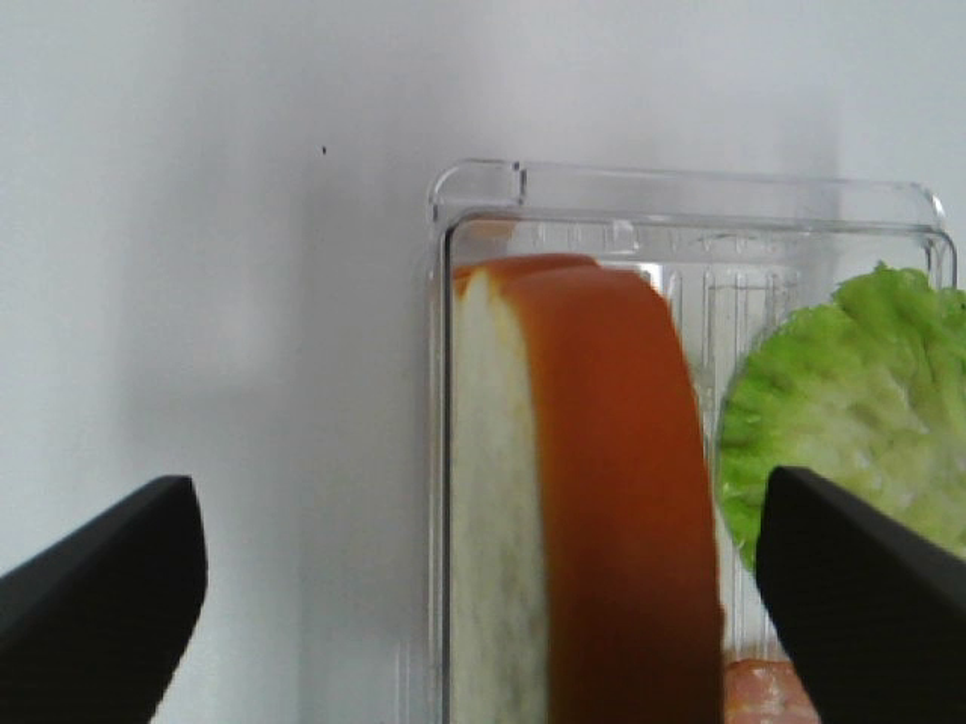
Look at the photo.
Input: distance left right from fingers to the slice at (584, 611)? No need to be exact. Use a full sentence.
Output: In the left-right direction, the slice at (584, 611) is displaced from the claw by 1 cm right.
